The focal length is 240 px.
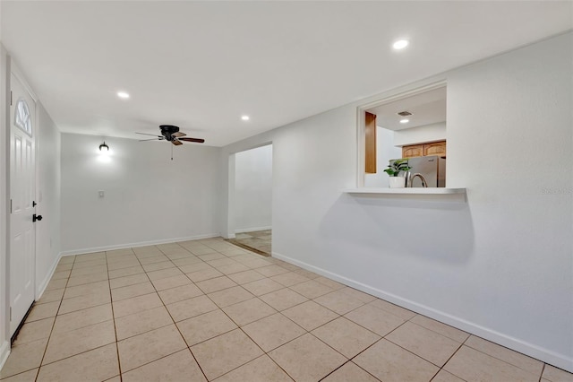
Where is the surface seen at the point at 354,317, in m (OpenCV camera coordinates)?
(0.70, 1.31, 2.51)

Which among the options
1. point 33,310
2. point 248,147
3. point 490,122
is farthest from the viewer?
point 248,147

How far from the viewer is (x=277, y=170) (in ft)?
15.0

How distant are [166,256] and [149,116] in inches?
105

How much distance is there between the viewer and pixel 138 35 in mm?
1801

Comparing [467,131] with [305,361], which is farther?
[467,131]

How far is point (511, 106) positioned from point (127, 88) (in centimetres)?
378

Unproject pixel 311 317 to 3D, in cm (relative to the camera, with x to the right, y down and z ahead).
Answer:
(25, 131, 250)

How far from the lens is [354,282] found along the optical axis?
3.23 meters

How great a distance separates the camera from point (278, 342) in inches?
83.1

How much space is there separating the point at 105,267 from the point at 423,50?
530 cm

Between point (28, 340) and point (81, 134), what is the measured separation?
4.23 meters

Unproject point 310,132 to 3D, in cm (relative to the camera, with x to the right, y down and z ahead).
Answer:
(38, -94, 389)

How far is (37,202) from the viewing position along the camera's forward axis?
116 inches

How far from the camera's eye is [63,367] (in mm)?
1808

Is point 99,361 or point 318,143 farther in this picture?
point 318,143

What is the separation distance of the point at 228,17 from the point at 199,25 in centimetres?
24

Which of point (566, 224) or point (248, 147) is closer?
point (566, 224)

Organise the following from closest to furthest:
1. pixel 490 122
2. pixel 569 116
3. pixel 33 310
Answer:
pixel 569 116, pixel 490 122, pixel 33 310

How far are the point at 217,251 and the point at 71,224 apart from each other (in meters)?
2.93

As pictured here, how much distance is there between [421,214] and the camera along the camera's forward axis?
2584 mm

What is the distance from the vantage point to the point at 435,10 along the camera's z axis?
5.14ft

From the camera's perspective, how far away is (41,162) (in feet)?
10.5
